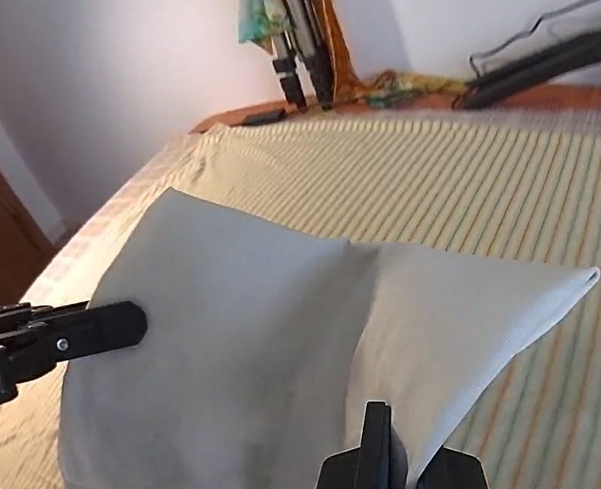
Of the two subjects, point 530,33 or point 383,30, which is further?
point 383,30

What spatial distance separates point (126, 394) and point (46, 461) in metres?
0.174

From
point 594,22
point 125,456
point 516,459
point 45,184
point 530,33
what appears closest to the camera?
point 516,459

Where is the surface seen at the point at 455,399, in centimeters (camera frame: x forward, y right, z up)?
(9.2, 3.3, -3.4)

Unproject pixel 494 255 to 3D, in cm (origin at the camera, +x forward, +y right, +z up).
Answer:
(25.5, 11.4, -0.5)

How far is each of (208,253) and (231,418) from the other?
2.70 inches

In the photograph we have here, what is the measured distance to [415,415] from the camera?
96 mm

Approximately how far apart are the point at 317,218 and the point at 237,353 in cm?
19.2

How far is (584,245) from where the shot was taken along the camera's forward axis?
232 mm

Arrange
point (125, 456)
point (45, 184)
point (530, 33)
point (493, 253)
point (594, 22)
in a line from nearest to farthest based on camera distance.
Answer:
1. point (125, 456)
2. point (493, 253)
3. point (594, 22)
4. point (530, 33)
5. point (45, 184)

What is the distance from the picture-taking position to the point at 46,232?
166.2 cm

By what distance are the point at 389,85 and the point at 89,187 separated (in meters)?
1.108

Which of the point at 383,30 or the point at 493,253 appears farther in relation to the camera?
the point at 383,30

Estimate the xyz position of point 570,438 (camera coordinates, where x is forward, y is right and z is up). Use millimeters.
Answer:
(155, 110, -80)

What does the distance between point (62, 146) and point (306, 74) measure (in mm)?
1010

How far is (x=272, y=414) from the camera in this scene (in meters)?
0.171

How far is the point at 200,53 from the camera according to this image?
0.691m

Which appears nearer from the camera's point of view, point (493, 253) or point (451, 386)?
point (451, 386)

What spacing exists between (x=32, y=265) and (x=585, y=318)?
1.838 m

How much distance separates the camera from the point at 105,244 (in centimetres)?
50.2

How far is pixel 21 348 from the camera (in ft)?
0.519

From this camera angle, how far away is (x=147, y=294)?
7.51 inches

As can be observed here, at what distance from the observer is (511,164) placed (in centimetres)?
32.0
